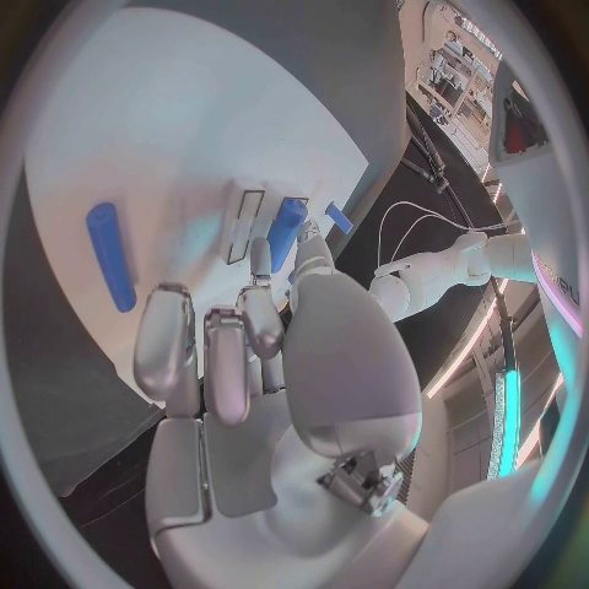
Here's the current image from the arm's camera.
### Estimate the camera's range to the surface at x=331, y=157. Measure in millimetres. Return JSON.
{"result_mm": 161}

### Estimate the camera's range to the surface at x=177, y=176. Measure in millimetres. Return JSON.
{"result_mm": 66}

### Estimate the camera's range to the surface at x=171, y=225. Measure in millimetres. Return JSON.
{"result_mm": 80}

### Estimate the camera's range to the surface at x=231, y=300. Measure in millimetres. Return JSON.
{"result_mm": 195}

### Estimate the camera's range to the surface at x=230, y=204. Measure in millimetres. Return JSON.
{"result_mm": 104}

